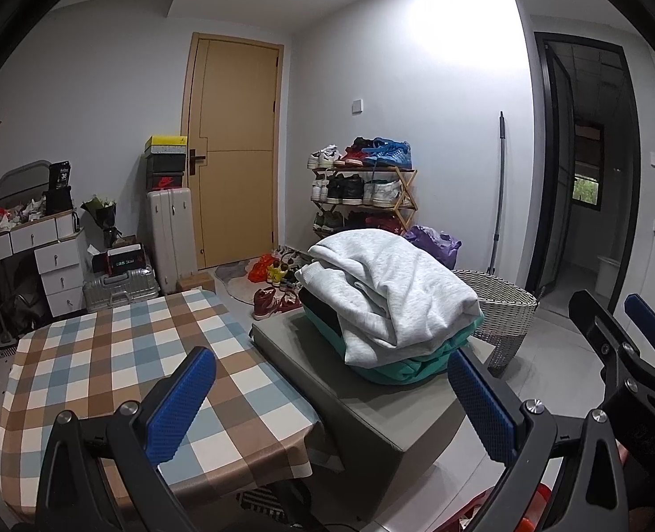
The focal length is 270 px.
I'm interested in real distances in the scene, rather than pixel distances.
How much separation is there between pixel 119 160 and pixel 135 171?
167 millimetres

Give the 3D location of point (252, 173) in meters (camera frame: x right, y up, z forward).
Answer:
(-0.649, 0.802, 2.232)

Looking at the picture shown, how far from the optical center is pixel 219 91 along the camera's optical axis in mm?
1805

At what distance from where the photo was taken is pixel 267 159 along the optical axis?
7.531 ft

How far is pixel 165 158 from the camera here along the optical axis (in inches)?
54.76

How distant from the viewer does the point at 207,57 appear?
1.61 m

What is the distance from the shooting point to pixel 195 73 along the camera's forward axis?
63.31 inches

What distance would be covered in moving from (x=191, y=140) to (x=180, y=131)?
119mm

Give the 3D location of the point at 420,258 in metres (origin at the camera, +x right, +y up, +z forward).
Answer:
(0.138, 0.012, 0.395)

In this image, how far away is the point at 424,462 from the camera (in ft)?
1.06

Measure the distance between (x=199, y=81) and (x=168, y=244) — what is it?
1363 mm

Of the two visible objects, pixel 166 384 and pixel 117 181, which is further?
pixel 117 181

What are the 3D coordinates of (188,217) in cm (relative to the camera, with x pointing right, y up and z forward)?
(-83.2, 29.6, 149.4)

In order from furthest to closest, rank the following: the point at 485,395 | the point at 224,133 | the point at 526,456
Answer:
the point at 224,133 > the point at 485,395 > the point at 526,456

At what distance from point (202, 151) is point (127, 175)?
0.63m

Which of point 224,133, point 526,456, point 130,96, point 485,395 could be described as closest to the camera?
point 526,456

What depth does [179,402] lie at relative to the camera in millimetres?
73

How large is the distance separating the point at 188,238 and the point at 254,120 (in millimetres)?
1260

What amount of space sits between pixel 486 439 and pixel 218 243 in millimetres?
2338

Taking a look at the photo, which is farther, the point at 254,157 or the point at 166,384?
the point at 254,157

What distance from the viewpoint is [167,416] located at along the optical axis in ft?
0.21

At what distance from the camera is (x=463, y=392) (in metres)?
0.09
